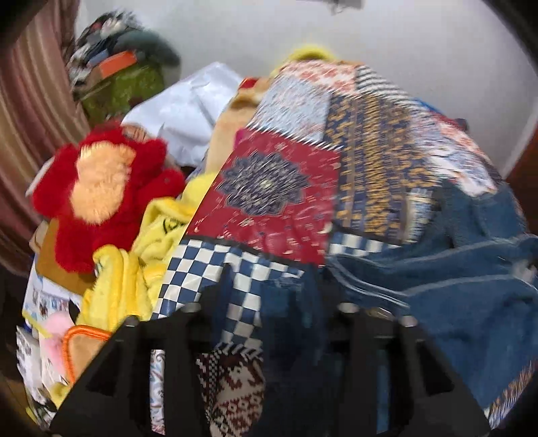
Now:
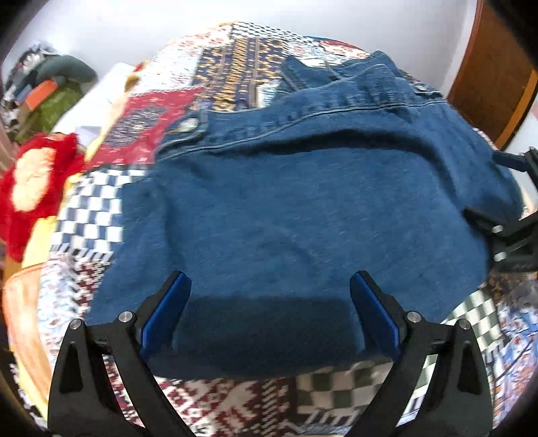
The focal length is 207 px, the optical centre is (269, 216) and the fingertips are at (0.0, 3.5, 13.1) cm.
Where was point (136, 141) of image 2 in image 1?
[273, 215]
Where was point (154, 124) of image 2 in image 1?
[288, 190]
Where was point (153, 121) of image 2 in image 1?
[286, 182]
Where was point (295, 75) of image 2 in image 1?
[455, 214]
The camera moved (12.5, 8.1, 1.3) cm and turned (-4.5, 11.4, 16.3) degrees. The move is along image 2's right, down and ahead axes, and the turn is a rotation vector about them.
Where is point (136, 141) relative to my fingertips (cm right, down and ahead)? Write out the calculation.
In image 1: (273, 215)
Lens distortion: too large to triangulate
Depth ≈ 20.3 cm
Right of the camera ≈ -16.3 cm
Down from the camera ≈ -9.2 cm
Offset = (right, down, depth) - fingertips = (-16.3, -9.2, 20.3) - (0.0, 3.5, 13.1) = (-16.3, -12.7, 7.2) cm
Between the fingers? no
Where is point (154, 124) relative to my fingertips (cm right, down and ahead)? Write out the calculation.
In image 1: (288, 190)
Lens distortion: too large to triangulate
Depth ≈ 22.5 cm
Right of the camera ≈ -15.4 cm
Down from the camera ≈ -12.3 cm
Offset = (right, down, depth) - fingertips = (-15.4, -12.3, 22.5) - (0.0, 3.5, 13.1) = (-15.4, -15.8, 9.4) cm
Between the fingers? no
